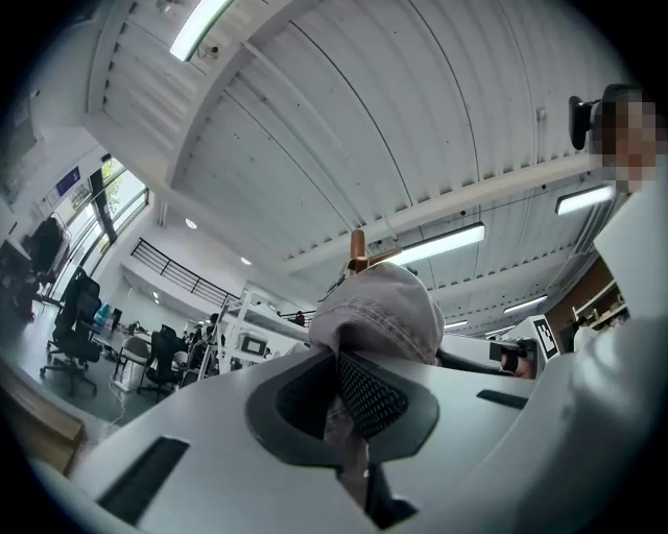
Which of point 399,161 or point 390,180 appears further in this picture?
point 390,180

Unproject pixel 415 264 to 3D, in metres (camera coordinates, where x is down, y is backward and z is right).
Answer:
(-0.047, -2.248, 1.239)

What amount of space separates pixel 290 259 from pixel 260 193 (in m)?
1.121

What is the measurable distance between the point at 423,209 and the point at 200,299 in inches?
296.29

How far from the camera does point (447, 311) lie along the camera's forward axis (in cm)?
360.6

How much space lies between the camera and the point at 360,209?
1600 mm

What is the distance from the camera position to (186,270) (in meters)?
4.691

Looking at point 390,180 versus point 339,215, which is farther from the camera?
point 339,215

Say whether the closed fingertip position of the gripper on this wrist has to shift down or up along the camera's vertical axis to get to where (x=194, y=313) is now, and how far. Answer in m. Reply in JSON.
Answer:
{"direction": "down", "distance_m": 1.883}

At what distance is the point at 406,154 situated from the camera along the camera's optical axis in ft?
3.568

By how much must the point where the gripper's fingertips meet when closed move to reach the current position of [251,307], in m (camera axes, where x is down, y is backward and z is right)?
(0.305, -1.197, -0.757)

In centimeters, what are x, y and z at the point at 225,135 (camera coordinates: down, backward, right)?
(-119.2, -100.0, -97.1)

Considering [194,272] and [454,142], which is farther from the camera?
[194,272]

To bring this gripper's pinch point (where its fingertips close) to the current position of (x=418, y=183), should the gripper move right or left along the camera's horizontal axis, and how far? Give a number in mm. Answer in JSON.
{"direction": "right", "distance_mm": 772}

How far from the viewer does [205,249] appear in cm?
533.2

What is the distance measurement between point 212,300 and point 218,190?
19.606 feet

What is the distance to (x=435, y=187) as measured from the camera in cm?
126.8

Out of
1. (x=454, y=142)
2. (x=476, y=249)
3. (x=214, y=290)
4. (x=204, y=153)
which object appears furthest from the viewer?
(x=214, y=290)

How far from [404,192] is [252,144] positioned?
1479 mm

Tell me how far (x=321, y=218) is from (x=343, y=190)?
0.429 m

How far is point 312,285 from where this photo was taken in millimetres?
2943

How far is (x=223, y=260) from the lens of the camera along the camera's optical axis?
5.958 m

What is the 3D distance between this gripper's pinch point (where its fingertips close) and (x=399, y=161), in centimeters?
151.3

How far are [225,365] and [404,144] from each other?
2.237 metres

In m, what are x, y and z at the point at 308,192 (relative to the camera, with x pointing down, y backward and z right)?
(-0.755, -1.488, -0.260)

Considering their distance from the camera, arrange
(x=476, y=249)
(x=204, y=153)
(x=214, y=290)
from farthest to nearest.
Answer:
(x=214, y=290) → (x=476, y=249) → (x=204, y=153)

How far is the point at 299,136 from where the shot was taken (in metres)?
1.051
